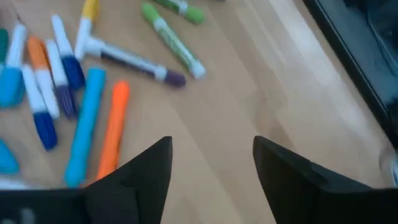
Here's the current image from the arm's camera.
Q: What's the spatial distance between the orange marker seen at (x=112, y=134) and pixel (x=21, y=50)? No need to be exact.
A: Around 13 cm, point to point.
Q: Depth-wise, which is further back, the orange marker seen at (x=112, y=134) or pixel (x=361, y=136)?
A: It's pixel (x=361, y=136).
Q: How far does pixel (x=198, y=203) sit from pixel (x=205, y=115)? No need to be exact.
A: It comes to 11 cm.
Q: how far pixel (x=239, y=204) from pixel (x=186, y=11)
No need to be exact.
A: Around 28 cm.
Q: Tell me how far into the scene pixel (x=105, y=114) sits, measured from the camera. No need to be exact.
A: About 23 cm from the camera.
Q: Camera-to-pixel (x=205, y=115) range? No need to be exact.
A: Pixel (x=205, y=115) sits about 28 cm away.
Q: For pixel (x=186, y=11) and pixel (x=198, y=203), whose distance to the camera is larger?
A: Pixel (x=186, y=11) is the more distant one.
